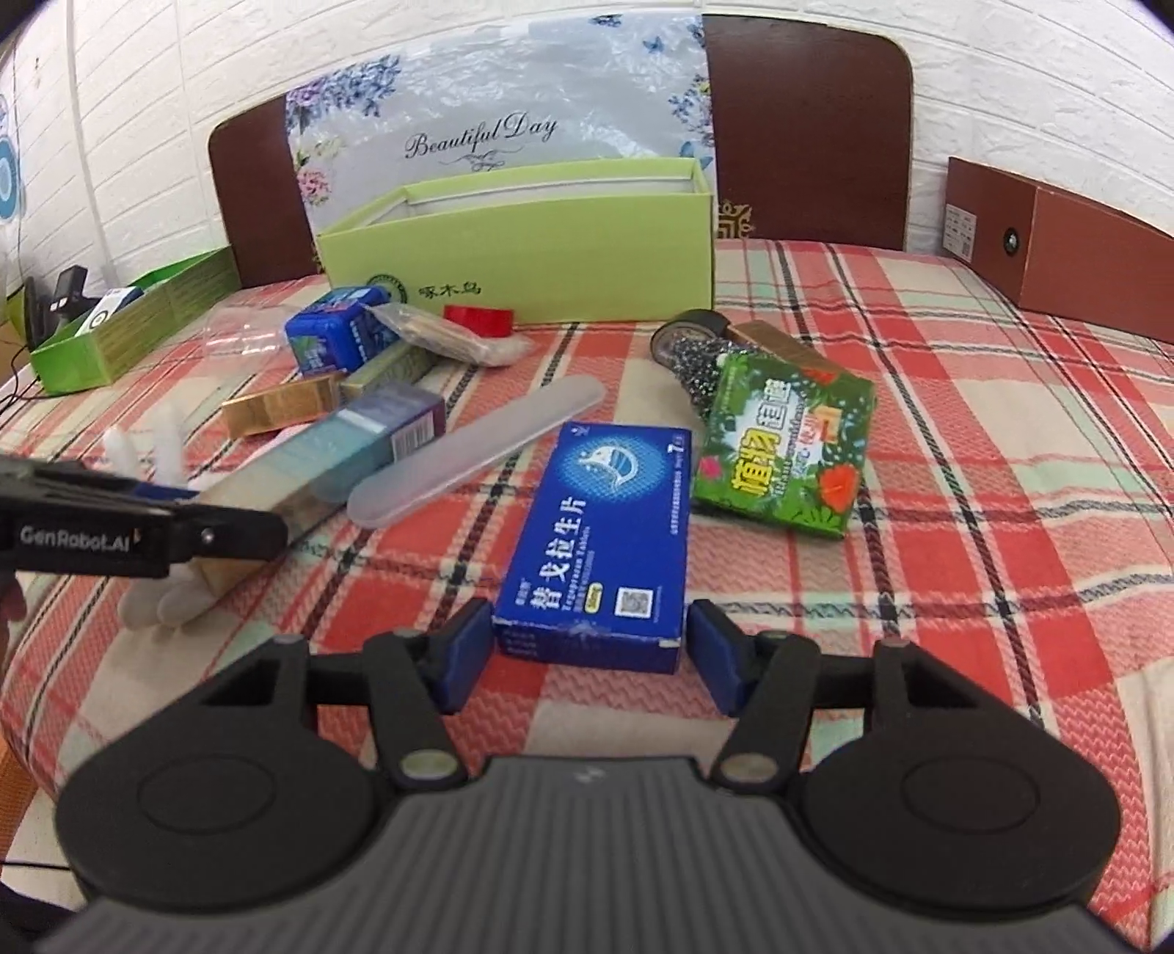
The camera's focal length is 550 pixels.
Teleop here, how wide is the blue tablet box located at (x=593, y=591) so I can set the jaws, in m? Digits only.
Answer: 0.051
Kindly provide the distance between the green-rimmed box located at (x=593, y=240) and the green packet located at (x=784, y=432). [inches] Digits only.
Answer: 7.6
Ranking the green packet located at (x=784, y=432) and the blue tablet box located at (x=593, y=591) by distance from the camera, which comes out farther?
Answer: green packet
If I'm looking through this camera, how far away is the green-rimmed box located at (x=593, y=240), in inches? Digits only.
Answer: 12.5
